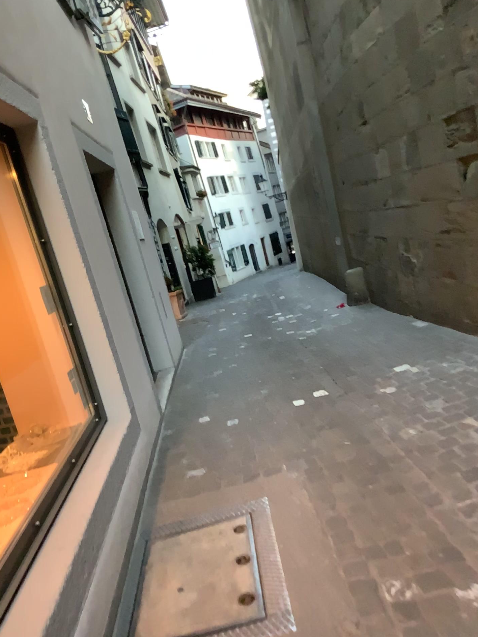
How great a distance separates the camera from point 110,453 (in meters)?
2.61

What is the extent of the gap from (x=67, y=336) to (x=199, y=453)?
106 cm

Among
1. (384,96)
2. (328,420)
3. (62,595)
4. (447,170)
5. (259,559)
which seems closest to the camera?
(62,595)

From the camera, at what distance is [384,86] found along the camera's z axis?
475cm

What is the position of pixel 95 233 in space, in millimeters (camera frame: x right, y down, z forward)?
(-916, -545, 3415)

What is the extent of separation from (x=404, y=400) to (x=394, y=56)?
9.52ft

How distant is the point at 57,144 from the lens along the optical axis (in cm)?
303

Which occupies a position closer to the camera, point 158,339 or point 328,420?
point 328,420

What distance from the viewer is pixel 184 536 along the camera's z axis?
7.91 ft

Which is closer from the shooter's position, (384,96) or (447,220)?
(447,220)

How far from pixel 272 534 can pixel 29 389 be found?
5.31 feet

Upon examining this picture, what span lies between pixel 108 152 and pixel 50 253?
2127mm

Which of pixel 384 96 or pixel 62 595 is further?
pixel 384 96

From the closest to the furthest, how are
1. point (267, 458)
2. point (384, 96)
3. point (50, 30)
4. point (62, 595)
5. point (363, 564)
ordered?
1. point (62, 595)
2. point (363, 564)
3. point (267, 458)
4. point (50, 30)
5. point (384, 96)

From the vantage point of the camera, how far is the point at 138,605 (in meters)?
2.05

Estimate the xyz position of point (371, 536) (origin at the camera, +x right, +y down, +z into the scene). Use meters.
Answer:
(0.52, 0.86, 2.12)

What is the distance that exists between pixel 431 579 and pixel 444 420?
48.9 inches

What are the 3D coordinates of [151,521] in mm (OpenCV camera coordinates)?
(-426, 984, 2610)

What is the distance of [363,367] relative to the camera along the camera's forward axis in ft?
13.8

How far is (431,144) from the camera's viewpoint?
161 inches

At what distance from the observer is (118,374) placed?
3.22 metres

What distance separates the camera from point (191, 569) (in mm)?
2170

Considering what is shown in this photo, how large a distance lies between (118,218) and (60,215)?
66.6 inches
